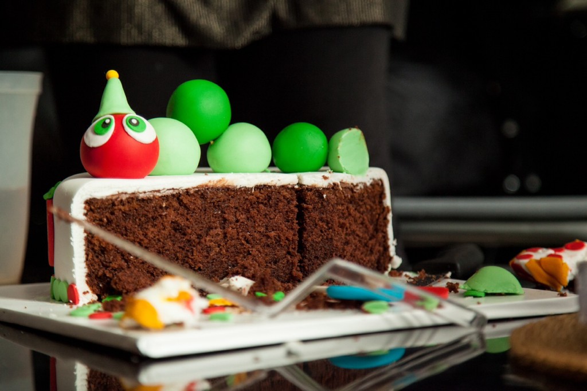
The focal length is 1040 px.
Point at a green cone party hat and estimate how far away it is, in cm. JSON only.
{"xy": [113, 97], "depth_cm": 71.0}
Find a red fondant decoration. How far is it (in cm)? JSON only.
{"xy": [120, 155], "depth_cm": 68.9}
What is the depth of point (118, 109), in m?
0.71
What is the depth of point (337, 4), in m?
0.89
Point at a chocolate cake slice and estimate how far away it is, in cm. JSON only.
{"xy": [220, 227], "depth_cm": 74.1}
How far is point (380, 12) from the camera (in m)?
0.90
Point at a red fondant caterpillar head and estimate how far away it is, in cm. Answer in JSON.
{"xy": [118, 139], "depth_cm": 69.0}
